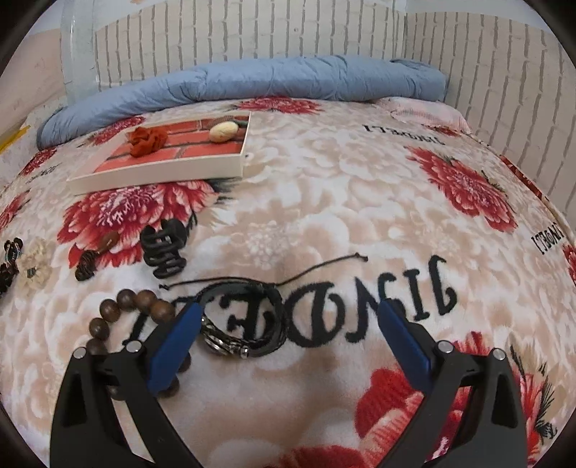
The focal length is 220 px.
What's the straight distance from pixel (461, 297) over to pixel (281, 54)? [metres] approx 1.266 metres
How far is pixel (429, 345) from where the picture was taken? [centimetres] Maybe 6.8 centimetres.
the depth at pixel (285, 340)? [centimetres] Its depth is about 13.8 centimetres.
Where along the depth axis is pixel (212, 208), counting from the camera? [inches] Depth: 9.4 inches.
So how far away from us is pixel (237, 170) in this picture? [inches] Somewhere near 10.9 inches.
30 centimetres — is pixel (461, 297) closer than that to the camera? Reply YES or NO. YES
